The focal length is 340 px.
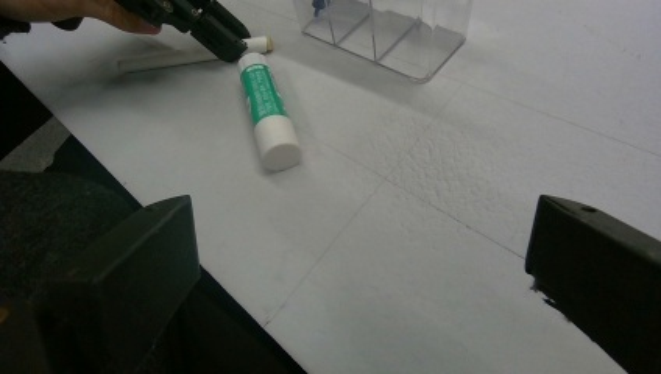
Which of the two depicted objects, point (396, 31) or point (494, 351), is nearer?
point (494, 351)

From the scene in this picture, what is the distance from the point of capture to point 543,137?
0.202m

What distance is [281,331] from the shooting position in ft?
0.575

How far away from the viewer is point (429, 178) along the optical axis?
0.202 m

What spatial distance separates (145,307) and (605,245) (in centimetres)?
9.3

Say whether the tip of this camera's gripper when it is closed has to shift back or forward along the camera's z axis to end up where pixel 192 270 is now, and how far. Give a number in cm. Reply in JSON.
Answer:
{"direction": "back", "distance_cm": 2.5}

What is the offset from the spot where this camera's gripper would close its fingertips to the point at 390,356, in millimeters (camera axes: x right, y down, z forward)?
(20, 74, 48)

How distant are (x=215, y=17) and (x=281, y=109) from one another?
0.117 m

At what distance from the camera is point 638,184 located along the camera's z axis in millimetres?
178

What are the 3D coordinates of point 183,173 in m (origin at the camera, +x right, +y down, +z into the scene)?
(-0.104, -0.009, 0.240)

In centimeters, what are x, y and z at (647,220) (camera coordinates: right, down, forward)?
(15.9, 1.7, 16.8)

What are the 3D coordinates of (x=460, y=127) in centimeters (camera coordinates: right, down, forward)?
(8.4, -3.8, 21.6)

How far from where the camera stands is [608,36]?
231 mm

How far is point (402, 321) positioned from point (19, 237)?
0.251 m

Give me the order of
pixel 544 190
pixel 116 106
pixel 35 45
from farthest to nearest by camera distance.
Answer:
pixel 35 45 > pixel 116 106 > pixel 544 190

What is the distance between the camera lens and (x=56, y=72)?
0.337 m

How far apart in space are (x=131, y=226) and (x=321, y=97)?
7.78 inches

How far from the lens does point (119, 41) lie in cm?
34.4

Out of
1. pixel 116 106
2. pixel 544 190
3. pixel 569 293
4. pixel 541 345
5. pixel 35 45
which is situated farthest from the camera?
pixel 35 45

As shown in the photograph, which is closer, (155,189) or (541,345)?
(541,345)

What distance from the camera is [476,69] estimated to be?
23.8cm

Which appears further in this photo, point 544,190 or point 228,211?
point 228,211

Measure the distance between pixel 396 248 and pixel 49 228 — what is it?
0.228 metres

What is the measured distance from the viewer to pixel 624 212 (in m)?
0.172

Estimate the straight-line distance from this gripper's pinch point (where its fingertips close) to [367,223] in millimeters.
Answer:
85

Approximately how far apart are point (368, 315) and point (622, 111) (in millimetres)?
192

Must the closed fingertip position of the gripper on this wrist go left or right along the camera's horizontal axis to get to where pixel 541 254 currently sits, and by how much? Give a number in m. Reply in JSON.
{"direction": "right", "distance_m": 0.044}
